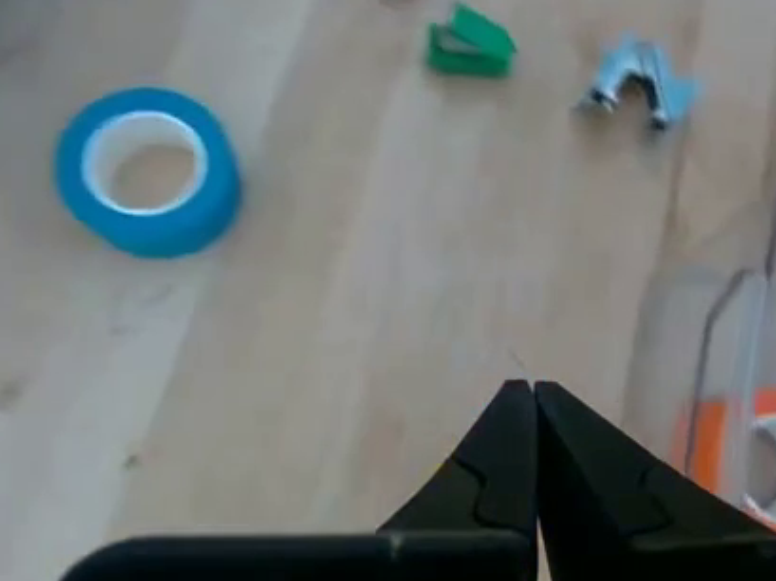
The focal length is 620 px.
Prompt: Let's figure out how wide the blue tape roll at pixel (x=145, y=116) is.
A) 0.124 m B) 0.062 m C) 0.246 m D) 0.491 m
Response: B

